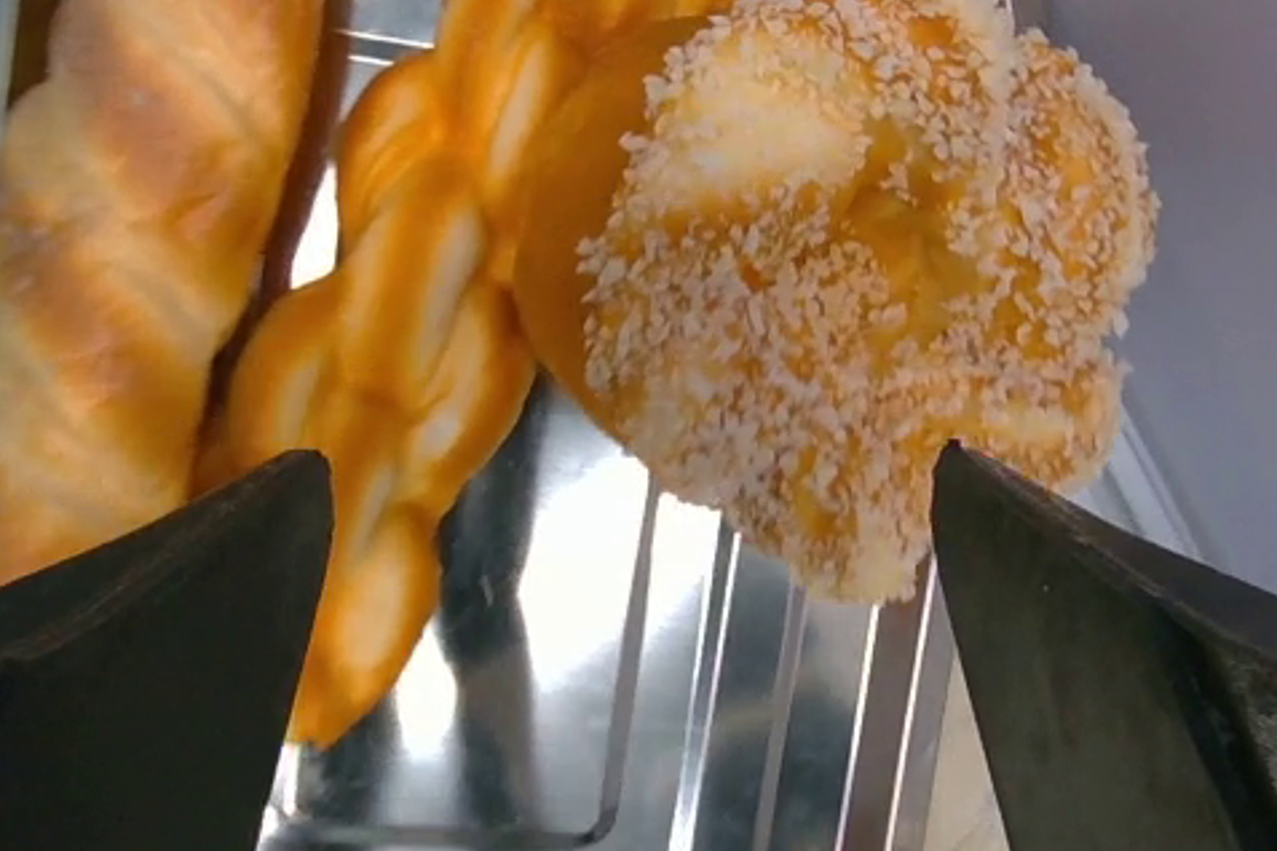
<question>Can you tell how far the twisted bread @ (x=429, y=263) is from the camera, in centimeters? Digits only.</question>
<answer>23.6</answer>
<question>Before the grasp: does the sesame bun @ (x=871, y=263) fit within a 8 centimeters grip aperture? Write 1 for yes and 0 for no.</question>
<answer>0</answer>
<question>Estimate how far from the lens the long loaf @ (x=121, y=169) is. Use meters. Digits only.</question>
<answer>0.200</answer>
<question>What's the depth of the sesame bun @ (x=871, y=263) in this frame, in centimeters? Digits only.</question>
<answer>18.5</answer>
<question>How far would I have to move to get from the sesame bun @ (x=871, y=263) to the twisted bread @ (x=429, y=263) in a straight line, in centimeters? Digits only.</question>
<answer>10.1</answer>
